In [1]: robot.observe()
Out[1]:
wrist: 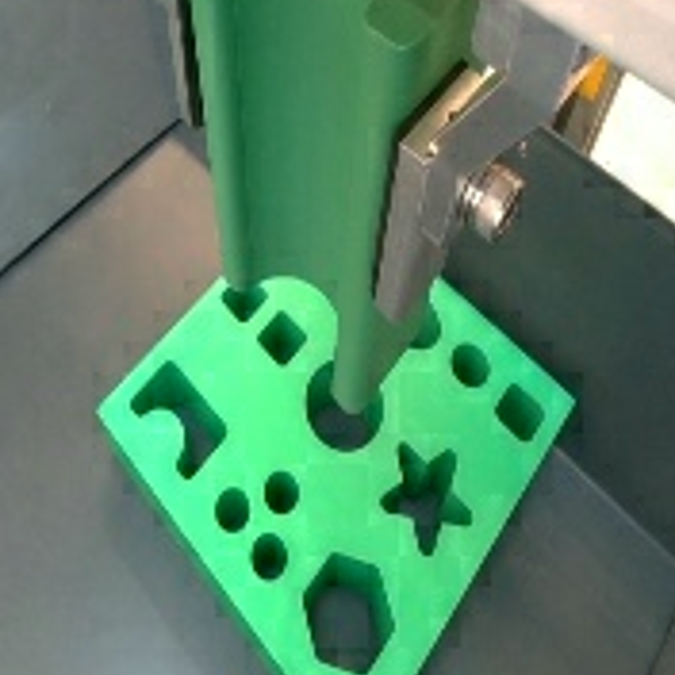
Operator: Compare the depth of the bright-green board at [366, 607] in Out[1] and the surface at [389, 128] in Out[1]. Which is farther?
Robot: bright-green board at [366, 607] in Out[1]
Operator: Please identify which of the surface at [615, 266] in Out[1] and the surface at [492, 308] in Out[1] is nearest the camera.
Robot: surface at [615, 266] in Out[1]
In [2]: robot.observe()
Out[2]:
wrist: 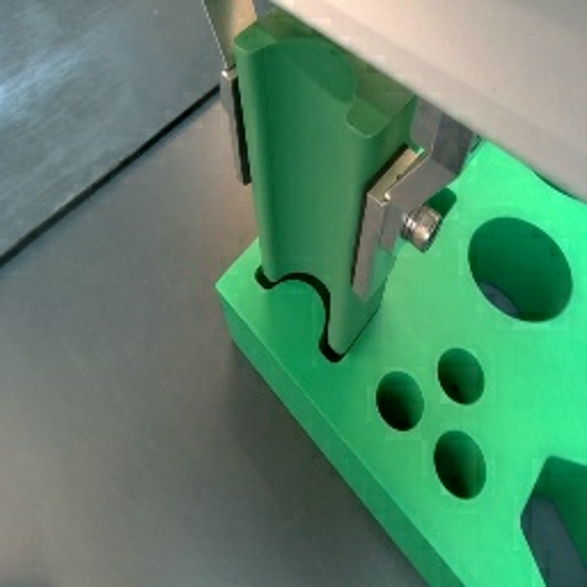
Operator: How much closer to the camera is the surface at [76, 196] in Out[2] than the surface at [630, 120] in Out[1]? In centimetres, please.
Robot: 56.7
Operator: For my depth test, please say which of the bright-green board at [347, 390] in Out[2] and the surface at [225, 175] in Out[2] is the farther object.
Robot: surface at [225, 175] in Out[2]
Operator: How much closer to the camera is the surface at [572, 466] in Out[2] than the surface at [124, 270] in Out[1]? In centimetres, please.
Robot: 33.9
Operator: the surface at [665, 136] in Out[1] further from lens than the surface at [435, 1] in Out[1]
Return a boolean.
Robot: true
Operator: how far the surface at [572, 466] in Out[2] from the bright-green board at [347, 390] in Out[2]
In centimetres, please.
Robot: 9.9
